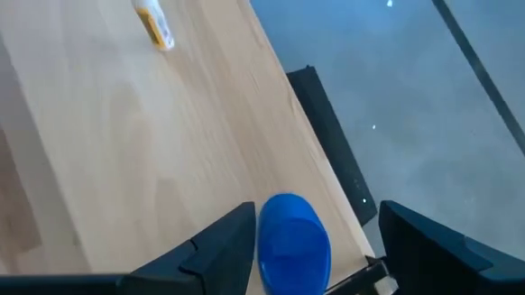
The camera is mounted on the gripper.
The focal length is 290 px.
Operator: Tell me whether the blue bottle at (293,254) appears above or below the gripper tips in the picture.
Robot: below
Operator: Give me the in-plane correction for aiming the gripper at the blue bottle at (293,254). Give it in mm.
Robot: 11 to the left and 42 down
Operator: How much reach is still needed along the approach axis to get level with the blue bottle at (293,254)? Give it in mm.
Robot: 29
